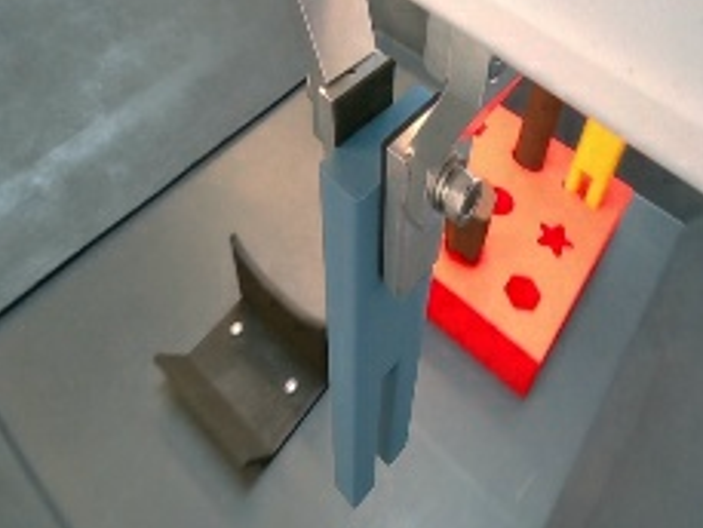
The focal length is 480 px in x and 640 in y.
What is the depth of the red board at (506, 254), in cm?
50.2
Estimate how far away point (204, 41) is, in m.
0.602
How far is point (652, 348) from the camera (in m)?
0.465
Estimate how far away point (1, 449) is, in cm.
40.7
